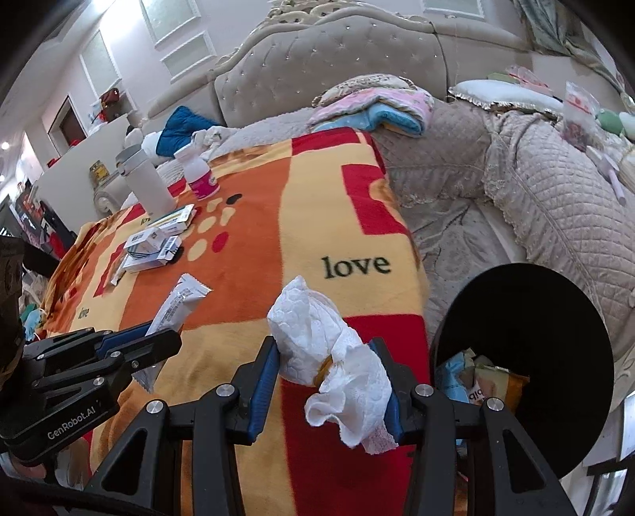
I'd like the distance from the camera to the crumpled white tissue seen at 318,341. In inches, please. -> 4.2
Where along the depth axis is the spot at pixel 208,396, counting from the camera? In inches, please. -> 2.9
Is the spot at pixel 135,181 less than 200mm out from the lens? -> no
